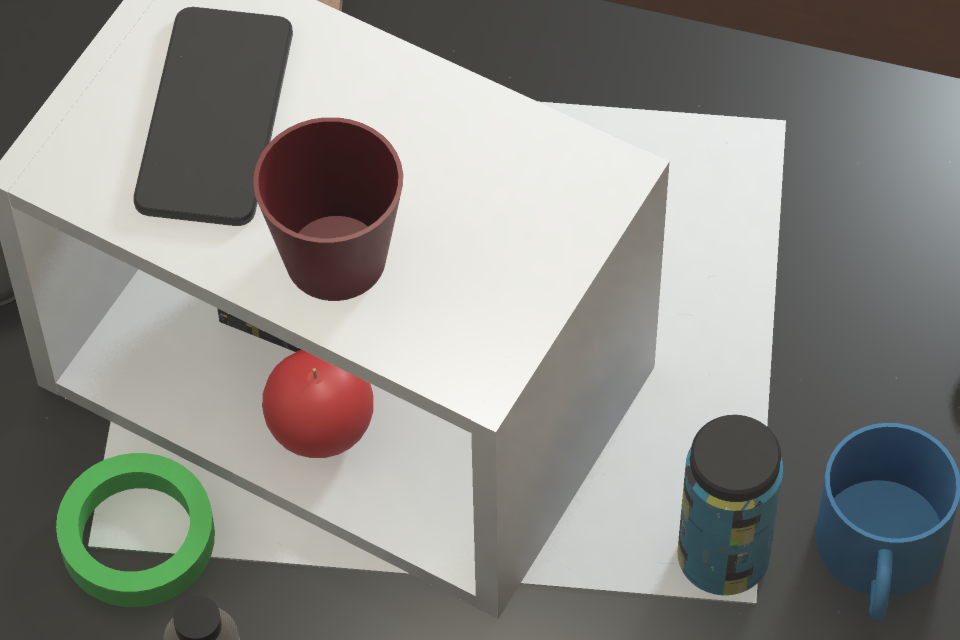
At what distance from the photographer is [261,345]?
7.344ft

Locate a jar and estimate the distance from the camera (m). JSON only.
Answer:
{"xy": [729, 504], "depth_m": 2.041}

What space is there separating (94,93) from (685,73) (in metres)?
0.518

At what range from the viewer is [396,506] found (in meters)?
2.172

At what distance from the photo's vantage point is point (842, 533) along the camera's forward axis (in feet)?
6.916

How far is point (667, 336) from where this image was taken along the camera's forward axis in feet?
7.410

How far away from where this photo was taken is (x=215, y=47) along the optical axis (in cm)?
206.0

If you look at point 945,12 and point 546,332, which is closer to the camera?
point 546,332

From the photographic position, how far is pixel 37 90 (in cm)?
237.6

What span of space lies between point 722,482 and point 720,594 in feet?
0.471

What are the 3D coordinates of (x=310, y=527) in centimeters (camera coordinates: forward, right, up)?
(218.4, -11.6, -14.2)

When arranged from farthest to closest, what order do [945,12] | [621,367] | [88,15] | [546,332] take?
[945,12] → [88,15] → [621,367] → [546,332]

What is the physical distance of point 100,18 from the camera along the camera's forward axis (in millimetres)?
2409

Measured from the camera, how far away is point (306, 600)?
215.8 cm

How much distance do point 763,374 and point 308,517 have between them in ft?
1.105

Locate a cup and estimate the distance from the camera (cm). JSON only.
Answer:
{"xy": [330, 200], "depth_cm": 198.7}

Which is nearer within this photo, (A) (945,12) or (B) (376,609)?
(B) (376,609)

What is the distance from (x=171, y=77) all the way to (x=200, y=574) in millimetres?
349

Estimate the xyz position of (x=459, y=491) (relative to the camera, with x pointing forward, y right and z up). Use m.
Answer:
(2.178, -0.014, -0.117)
